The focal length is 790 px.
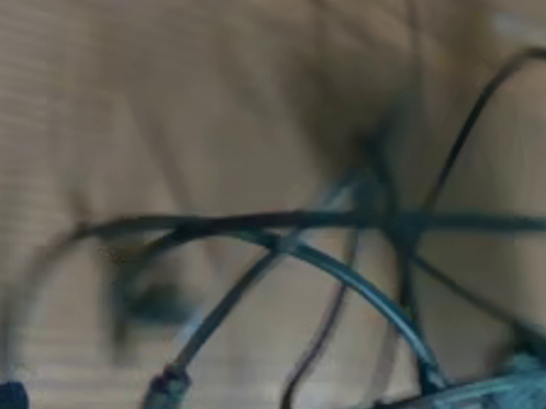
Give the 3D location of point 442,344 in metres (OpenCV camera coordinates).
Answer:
(0.101, 0.082, 0.467)

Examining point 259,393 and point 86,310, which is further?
point 259,393

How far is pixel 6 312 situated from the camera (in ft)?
0.924

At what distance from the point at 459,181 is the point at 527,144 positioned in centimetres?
7.7

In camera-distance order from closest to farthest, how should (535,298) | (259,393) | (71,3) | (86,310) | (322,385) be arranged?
(71,3)
(86,310)
(259,393)
(322,385)
(535,298)

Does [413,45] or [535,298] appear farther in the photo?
[535,298]

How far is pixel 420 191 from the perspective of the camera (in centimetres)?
42.7

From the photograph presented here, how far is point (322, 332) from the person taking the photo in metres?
0.394

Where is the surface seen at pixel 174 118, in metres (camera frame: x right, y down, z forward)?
(-0.037, -0.034, 0.312)

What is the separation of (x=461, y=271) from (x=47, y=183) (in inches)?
10.65

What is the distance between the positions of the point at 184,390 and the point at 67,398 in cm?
5.3

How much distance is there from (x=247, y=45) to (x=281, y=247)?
3.67 inches

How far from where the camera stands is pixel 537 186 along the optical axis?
0.517m

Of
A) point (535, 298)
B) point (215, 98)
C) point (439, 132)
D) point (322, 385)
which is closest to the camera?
point (215, 98)

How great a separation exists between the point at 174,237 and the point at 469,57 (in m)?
0.213

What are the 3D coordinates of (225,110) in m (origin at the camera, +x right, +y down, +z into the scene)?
(-0.019, -0.039, 0.328)

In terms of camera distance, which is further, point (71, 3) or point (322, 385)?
point (322, 385)

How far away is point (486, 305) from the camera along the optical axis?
1.627 feet

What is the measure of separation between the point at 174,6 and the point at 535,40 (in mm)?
275

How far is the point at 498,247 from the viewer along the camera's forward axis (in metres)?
0.494

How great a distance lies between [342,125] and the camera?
0.378 m

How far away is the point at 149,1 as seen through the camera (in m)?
0.296

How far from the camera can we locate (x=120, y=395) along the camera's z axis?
31.9cm
